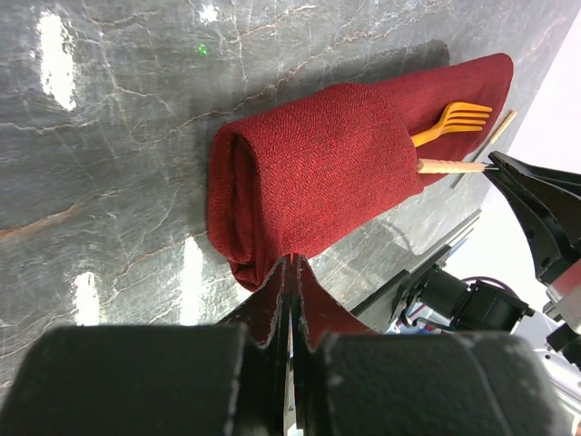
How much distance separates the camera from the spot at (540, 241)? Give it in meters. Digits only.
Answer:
0.227
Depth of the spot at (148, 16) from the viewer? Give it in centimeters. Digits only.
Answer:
9.7
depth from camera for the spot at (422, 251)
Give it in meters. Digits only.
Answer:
0.503
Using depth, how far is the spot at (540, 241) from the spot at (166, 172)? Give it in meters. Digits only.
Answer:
0.230
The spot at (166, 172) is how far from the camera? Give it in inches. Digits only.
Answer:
4.9
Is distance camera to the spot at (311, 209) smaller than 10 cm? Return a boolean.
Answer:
False
